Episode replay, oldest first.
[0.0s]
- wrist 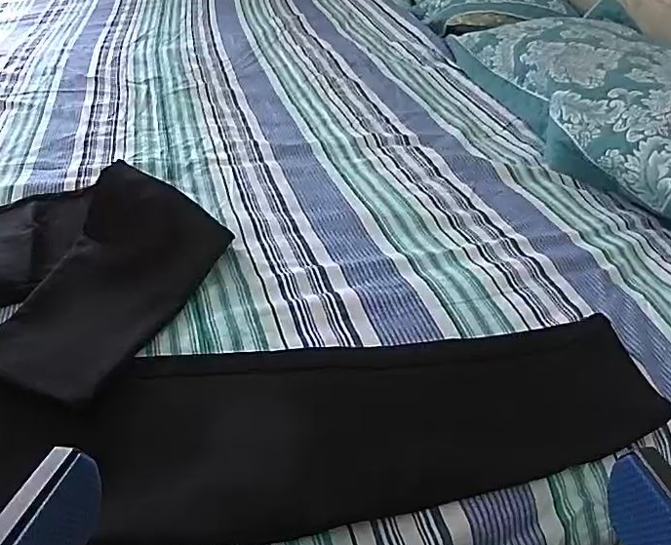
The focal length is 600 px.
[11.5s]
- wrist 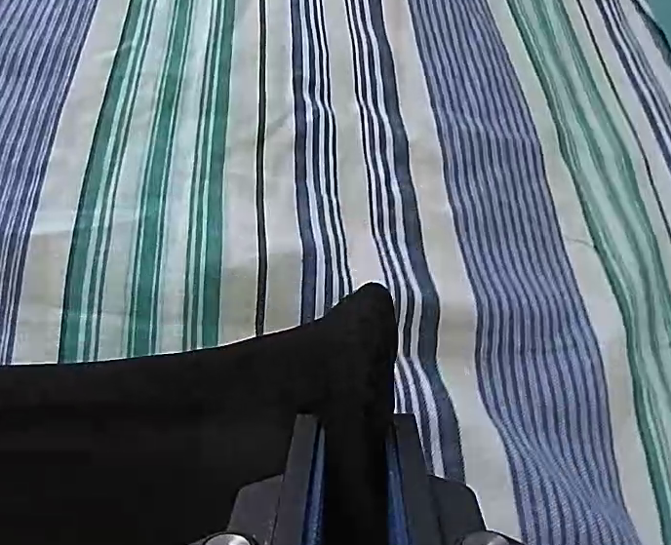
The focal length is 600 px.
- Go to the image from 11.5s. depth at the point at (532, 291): 222 millimeters
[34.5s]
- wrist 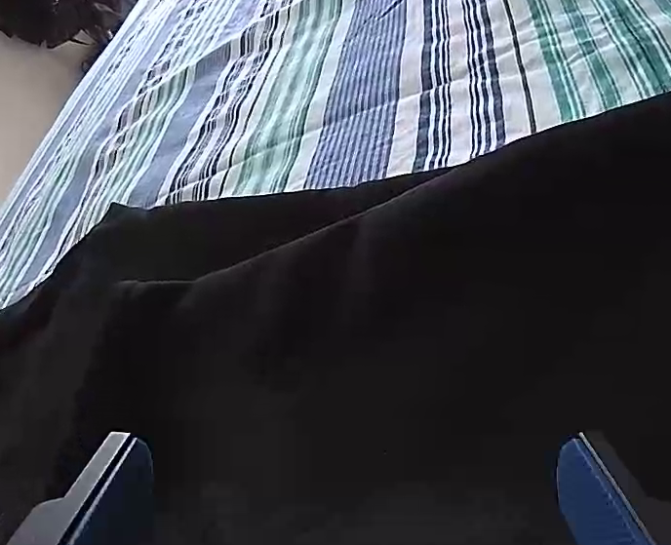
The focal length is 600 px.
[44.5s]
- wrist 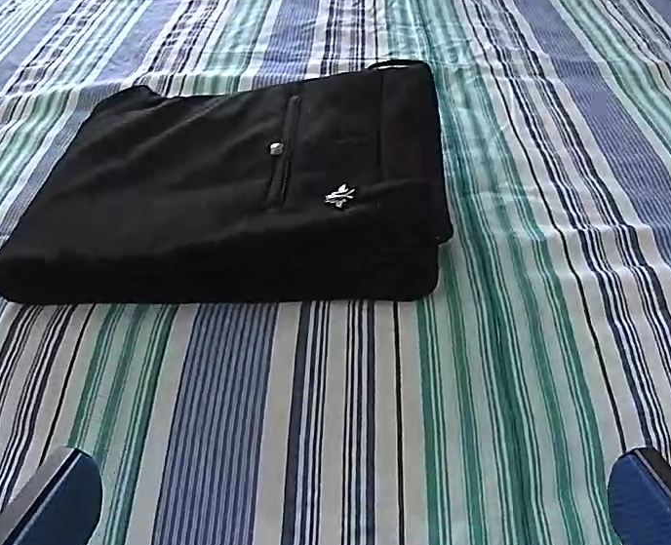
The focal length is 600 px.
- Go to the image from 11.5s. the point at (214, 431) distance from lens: 142 millimeters
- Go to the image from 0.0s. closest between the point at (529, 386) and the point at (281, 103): the point at (529, 386)
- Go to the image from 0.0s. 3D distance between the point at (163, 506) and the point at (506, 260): 406 millimeters
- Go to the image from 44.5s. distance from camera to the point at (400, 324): 361 millimeters
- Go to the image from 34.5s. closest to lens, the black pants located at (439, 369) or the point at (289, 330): the black pants located at (439, 369)
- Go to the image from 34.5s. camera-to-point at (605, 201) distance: 183 millimeters
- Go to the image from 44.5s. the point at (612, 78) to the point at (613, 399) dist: 417 millimeters
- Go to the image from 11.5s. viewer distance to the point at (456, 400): 192 millimeters
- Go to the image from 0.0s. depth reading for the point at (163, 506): 339 millimeters
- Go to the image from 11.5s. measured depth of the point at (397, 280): 208 millimeters
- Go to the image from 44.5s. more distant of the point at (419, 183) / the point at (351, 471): the point at (419, 183)
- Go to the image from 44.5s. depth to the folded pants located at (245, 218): 376 millimeters
